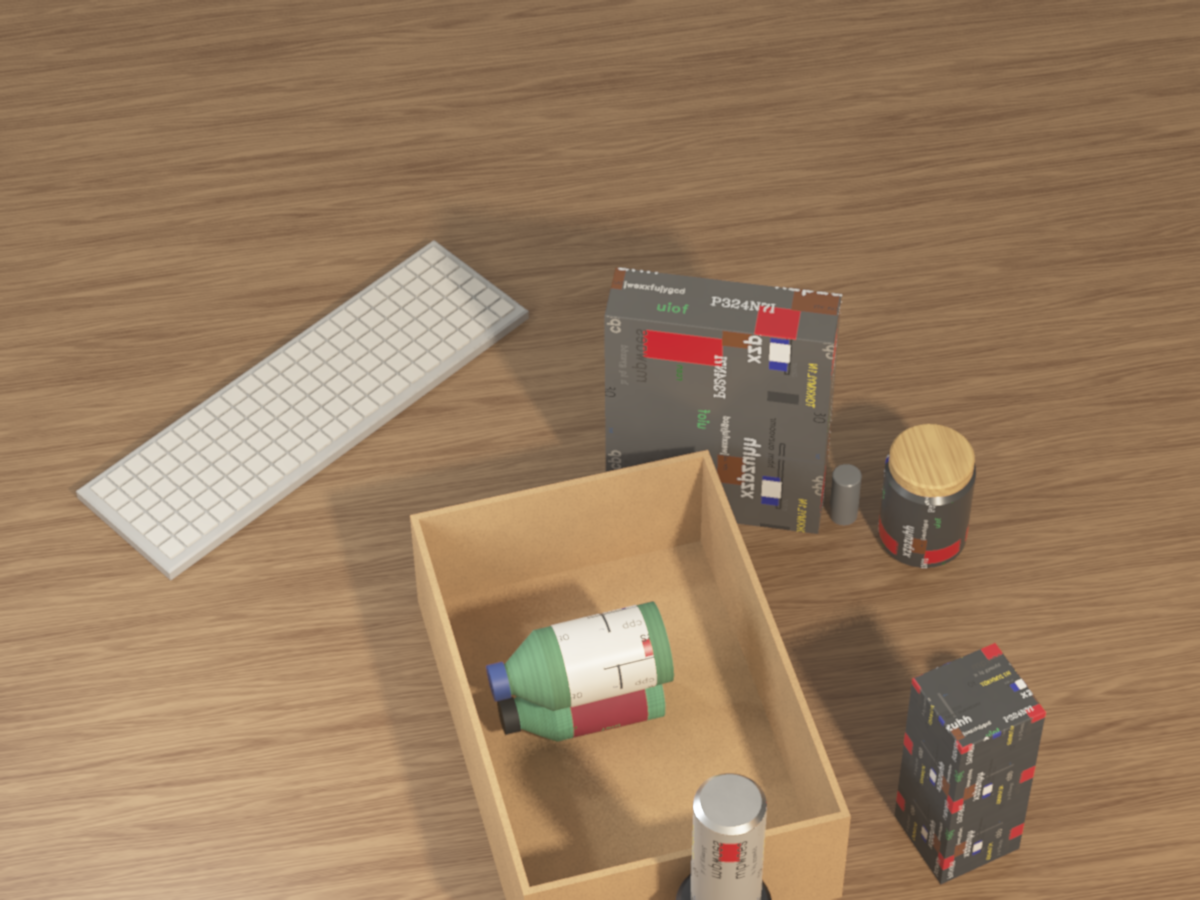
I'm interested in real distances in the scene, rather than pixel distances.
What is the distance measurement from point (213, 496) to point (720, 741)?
51.0cm

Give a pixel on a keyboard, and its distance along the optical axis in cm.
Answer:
(300, 409), 264.3 cm

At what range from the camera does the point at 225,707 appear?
2.456 metres

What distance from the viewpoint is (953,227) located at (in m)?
2.807

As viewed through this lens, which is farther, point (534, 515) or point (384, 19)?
point (384, 19)

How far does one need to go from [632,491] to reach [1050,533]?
38.2cm

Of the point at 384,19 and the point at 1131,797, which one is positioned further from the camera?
the point at 384,19

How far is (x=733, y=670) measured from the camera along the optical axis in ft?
8.114

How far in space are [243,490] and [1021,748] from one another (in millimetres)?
756

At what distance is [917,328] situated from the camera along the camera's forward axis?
272.4cm

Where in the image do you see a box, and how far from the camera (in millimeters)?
[725,387], 2438 millimeters

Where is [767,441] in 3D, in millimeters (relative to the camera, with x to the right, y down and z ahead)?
(143, -7, 2483)

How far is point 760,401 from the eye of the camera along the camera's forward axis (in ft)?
8.019

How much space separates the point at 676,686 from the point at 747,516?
0.187 metres

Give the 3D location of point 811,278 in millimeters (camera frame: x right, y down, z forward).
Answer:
(201, -163, 2765)

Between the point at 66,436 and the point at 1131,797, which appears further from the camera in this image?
the point at 66,436

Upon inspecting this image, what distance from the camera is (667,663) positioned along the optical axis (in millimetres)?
2345

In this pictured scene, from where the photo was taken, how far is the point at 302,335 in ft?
8.874

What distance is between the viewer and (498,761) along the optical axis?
7.927 ft
